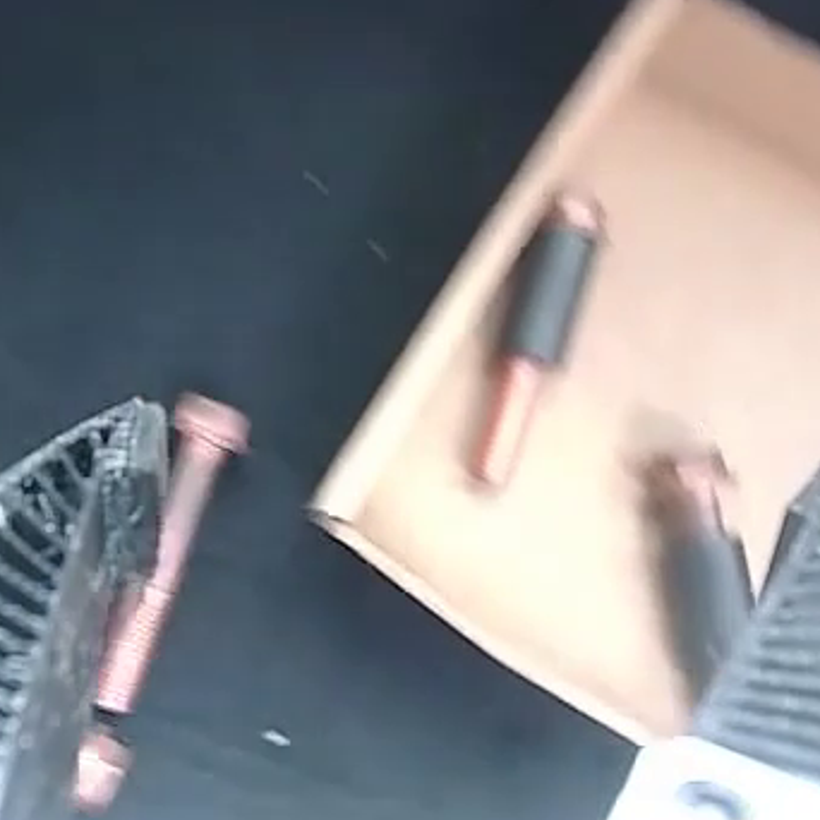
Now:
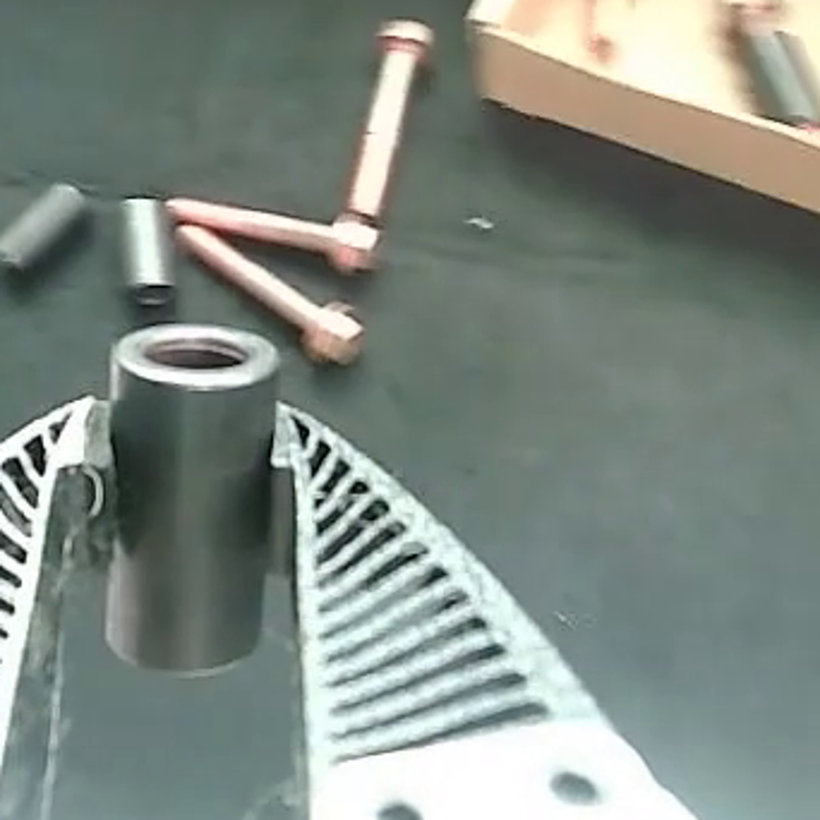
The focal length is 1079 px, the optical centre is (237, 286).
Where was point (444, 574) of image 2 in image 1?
on the gripper
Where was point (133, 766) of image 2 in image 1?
out of view
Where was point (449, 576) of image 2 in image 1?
on the gripper
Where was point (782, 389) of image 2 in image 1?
out of view
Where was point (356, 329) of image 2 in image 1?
out of view
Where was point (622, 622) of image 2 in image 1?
out of view
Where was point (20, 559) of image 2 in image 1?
on the gripper
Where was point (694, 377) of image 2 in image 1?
out of view
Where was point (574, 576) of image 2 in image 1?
out of view
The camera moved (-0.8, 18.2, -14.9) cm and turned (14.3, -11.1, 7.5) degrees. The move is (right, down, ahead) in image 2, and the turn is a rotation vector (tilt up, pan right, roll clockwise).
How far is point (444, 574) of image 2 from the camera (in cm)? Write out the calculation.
Same point in image 1: it moves with the camera, so can't triangulate
Depth by eye ≈ 10.4 cm
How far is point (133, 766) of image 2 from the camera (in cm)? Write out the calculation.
Same point in image 1: out of view, so can't triangulate
Depth by eye ≈ 31.4 cm
